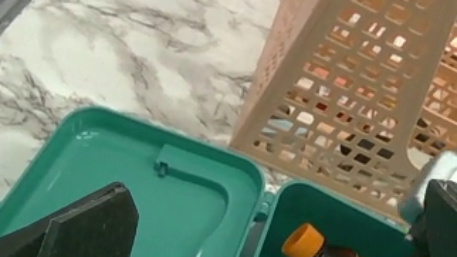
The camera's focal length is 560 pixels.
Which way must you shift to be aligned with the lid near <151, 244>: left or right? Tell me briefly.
Looks like left.
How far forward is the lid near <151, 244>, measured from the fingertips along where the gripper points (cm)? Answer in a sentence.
The lid near <151, 244> is 10.0 cm ahead.
